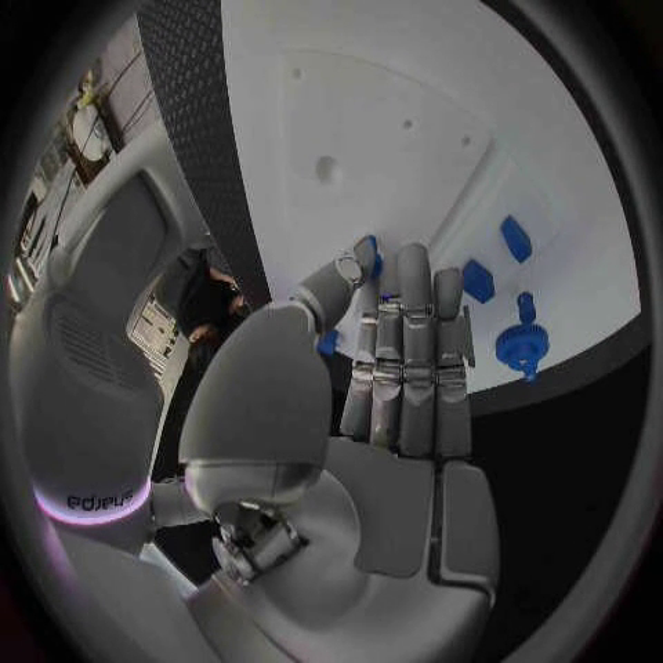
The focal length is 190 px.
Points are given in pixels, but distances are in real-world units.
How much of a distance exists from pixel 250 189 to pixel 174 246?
27.1 centimetres

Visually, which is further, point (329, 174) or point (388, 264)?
point (388, 264)

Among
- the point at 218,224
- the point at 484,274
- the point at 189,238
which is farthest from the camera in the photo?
the point at 189,238

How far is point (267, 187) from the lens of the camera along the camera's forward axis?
0.435ft

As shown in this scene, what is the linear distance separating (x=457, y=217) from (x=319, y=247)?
116 millimetres

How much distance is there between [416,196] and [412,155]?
0.071 ft

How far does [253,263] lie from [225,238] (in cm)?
4.9

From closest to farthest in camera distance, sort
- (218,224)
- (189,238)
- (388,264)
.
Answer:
(388,264) < (218,224) < (189,238)

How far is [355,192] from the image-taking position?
0.11 m

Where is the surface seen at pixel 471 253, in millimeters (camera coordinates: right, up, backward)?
(96, 43, -105)

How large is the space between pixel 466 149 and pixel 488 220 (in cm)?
3.9

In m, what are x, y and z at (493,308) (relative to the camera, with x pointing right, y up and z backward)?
(0.147, 0.016, -0.134)

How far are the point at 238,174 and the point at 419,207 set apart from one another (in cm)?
15.7

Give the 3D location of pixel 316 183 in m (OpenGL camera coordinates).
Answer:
(-0.012, 0.084, -0.116)

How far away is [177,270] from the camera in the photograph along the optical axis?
88.5 centimetres

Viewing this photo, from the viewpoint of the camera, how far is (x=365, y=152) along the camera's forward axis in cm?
8.8

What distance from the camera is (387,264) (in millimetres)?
148

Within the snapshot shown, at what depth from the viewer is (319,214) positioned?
137mm

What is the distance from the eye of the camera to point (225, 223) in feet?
0.64

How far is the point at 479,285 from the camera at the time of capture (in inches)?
3.98

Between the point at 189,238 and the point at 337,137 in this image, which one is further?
the point at 189,238

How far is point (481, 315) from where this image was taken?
14.7cm

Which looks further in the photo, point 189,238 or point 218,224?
point 189,238
